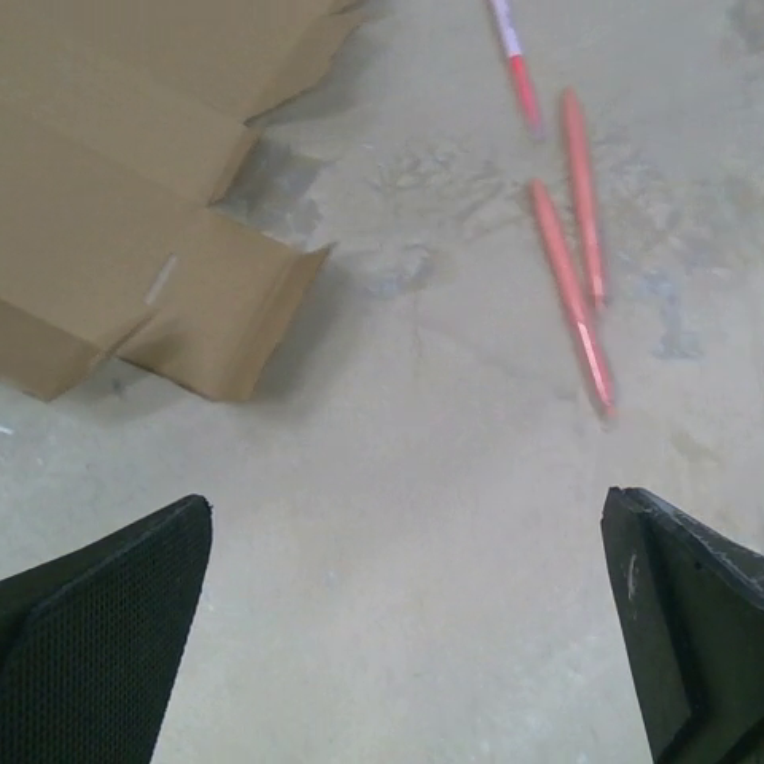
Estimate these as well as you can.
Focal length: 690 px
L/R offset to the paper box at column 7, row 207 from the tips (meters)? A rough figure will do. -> left: 0.21
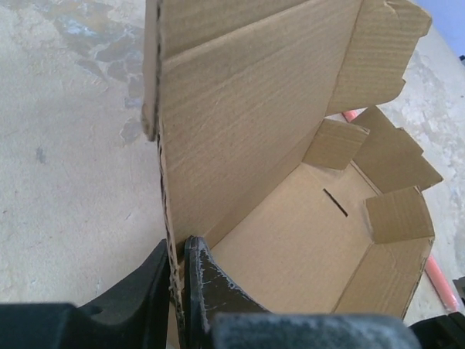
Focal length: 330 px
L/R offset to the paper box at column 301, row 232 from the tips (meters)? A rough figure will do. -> right: 0.08
